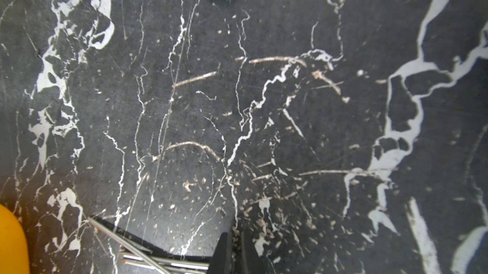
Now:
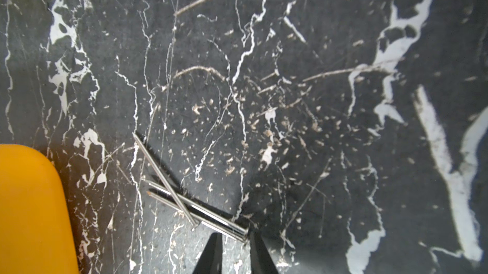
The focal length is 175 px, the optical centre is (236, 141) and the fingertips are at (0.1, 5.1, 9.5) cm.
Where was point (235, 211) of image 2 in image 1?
out of view
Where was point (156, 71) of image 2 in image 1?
[148, 140]
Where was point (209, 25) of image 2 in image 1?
[208, 103]
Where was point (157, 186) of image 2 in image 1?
[137, 263]
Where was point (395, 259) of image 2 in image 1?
out of view
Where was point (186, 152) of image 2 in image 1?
[172, 229]
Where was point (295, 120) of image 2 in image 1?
[290, 214]
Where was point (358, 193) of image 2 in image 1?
out of view
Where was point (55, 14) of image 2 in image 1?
[45, 62]
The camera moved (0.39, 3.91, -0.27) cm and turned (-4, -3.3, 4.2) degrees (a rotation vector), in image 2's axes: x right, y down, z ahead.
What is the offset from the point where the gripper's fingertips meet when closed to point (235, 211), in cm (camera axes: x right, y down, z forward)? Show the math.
In image 1: out of view, so can't triangulate
Depth ~ 10.9 cm
Right of the camera ~ 0.0 cm
Down from the camera ~ 4.1 cm
Offset = (right, down, depth) - fingertips = (0.0, 4.1, 10.9) - (0.1, 5.1, 9.5) = (-0.1, -1.0, 1.4) cm
If I closed now, would that point be between the fingertips? no
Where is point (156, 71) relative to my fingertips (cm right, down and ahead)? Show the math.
In image 1: (148, 140)
Lens distortion: small, but non-square pixels can throw off triangulation
Depth ~ 11.8 cm
Right of the camera ~ -5.3 cm
Down from the camera ~ -4.4 cm
Offset = (right, down, depth) - fingertips = (-5.3, -4.4, 11.8) - (0.1, 5.1, 9.5) = (-5.4, -9.5, 2.3) cm
If I closed now, would that point be between the fingertips? no
